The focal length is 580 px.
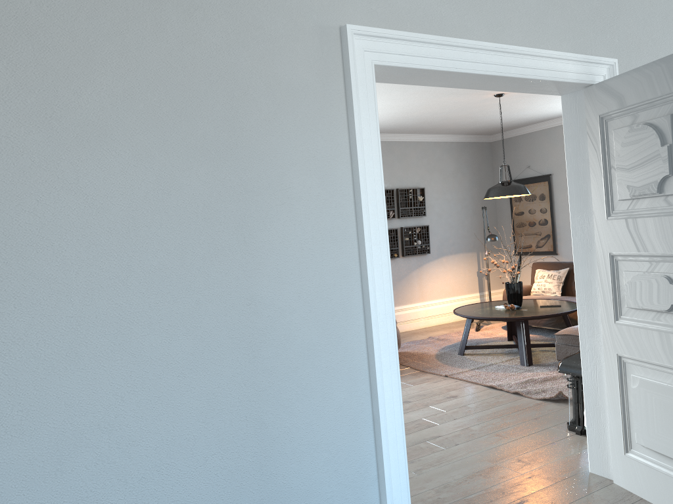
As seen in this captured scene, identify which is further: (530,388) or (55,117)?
(530,388)

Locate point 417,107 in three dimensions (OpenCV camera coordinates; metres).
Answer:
(0.89, -1.55, 6.39)

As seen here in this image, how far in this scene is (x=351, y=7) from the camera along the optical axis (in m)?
2.23

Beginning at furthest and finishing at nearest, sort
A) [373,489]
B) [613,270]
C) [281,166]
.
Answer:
[613,270] → [373,489] → [281,166]

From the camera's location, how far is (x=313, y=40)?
2141 mm

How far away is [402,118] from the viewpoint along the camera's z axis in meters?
6.96

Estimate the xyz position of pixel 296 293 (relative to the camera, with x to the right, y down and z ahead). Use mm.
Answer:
(-144, 160, 2079)

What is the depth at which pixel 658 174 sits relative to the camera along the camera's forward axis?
2577 millimetres

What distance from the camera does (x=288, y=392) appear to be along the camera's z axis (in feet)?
6.74

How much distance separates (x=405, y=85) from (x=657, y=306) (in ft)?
11.0

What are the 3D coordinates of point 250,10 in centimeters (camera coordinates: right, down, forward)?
(-30, -82, 202)

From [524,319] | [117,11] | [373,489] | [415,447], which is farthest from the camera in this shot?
[524,319]

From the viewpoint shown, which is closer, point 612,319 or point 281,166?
point 281,166

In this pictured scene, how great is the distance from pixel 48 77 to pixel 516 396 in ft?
13.6

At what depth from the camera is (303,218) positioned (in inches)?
82.7

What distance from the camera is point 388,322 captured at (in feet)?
7.42

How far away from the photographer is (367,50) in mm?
2235

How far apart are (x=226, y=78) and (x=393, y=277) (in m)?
6.26

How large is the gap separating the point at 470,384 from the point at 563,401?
2.95ft

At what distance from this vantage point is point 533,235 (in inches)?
333

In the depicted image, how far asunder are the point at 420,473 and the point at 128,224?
238cm

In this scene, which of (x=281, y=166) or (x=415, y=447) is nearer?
(x=281, y=166)

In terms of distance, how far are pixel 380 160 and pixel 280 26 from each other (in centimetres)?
61
